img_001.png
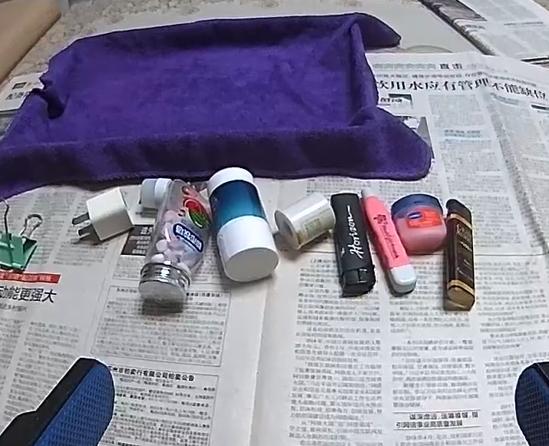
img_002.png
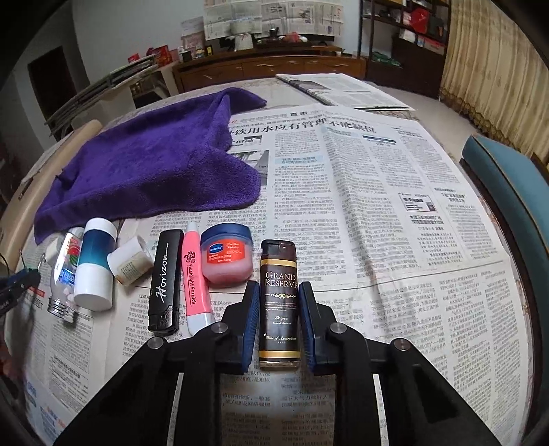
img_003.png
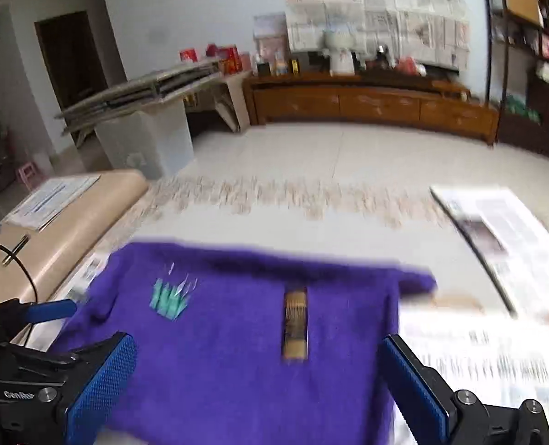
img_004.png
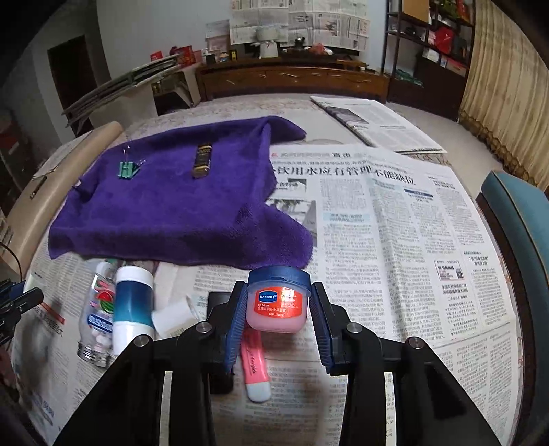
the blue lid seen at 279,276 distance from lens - 110 millimeters
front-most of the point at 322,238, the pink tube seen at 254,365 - The pink tube seen at 254,365
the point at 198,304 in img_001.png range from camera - 301 millimeters
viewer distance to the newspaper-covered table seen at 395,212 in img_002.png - 159 millimeters
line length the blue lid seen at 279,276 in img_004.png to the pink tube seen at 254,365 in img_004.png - 67 millimeters
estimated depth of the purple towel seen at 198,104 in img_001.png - 438 millimeters
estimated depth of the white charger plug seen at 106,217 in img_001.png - 330 millimeters
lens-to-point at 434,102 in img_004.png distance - 1499 millimeters
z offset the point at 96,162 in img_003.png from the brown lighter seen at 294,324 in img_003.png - 2020 millimeters
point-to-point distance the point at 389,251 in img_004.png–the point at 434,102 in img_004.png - 2542 millimeters
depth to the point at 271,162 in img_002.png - 205 millimeters
